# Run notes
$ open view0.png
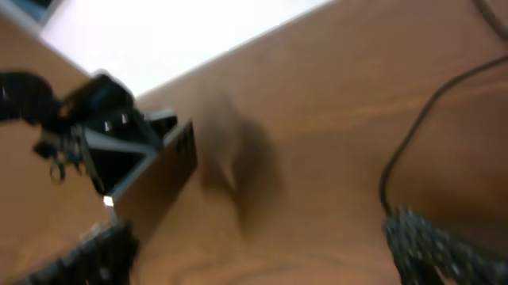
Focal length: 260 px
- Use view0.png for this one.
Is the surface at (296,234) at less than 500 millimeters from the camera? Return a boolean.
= True
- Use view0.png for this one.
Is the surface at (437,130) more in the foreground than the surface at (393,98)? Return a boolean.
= True
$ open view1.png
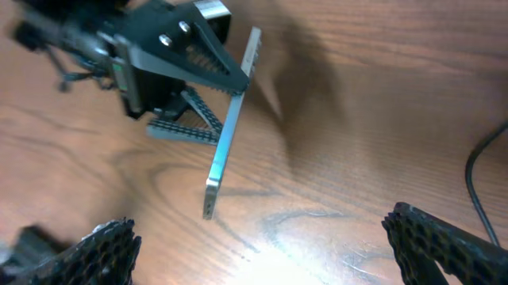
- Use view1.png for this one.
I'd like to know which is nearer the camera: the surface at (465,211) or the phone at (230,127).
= phone at (230,127)
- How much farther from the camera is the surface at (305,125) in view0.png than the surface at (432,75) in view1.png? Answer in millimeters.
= 86
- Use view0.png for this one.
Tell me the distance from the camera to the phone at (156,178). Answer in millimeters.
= 266
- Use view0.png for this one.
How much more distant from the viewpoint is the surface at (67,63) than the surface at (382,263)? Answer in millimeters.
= 678
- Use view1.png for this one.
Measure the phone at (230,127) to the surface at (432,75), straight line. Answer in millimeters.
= 248
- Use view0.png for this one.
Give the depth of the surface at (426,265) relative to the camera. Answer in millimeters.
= 67
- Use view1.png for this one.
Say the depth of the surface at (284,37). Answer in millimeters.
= 370
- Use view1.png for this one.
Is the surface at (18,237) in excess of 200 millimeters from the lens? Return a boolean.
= True
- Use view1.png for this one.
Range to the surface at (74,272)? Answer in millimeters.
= 68
